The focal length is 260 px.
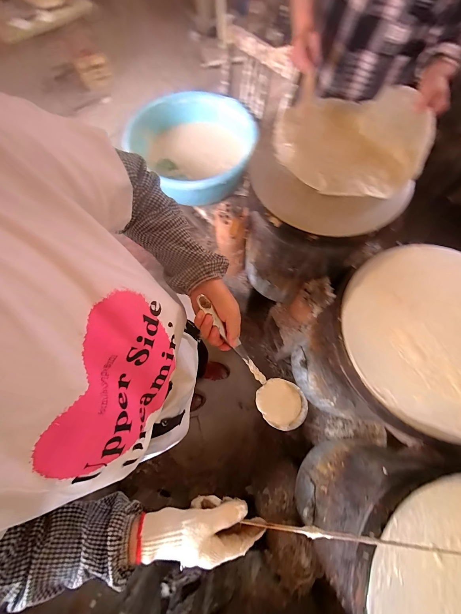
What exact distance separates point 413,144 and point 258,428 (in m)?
1.249

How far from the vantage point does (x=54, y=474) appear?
239 millimetres

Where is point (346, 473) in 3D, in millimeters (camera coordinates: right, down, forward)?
(292, 419, 641)

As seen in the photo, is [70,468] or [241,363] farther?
[241,363]

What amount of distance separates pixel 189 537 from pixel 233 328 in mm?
279

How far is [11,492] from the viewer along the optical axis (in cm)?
21.3

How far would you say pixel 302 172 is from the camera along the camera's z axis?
0.633 meters

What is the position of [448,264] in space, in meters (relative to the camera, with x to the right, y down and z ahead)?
(0.463, -0.090, 0.542)

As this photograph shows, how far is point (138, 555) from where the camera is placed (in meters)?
0.323

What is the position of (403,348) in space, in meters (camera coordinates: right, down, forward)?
(0.339, 0.081, 0.502)

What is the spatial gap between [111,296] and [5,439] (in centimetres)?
13.6

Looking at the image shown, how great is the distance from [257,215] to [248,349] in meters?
0.873

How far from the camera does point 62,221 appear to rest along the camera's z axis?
23.5 centimetres

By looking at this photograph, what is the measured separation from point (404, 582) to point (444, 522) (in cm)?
10.9

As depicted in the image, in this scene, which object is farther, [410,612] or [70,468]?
[410,612]

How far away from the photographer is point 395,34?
67.3cm

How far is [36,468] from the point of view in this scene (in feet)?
0.739

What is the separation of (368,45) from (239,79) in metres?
0.551

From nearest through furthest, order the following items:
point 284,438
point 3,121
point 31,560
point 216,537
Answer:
1. point 3,121
2. point 31,560
3. point 216,537
4. point 284,438

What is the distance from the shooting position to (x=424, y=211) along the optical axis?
5.690 feet

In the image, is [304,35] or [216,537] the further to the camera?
[304,35]

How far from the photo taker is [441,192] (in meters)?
1.614

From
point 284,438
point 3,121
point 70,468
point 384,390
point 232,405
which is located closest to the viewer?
point 3,121
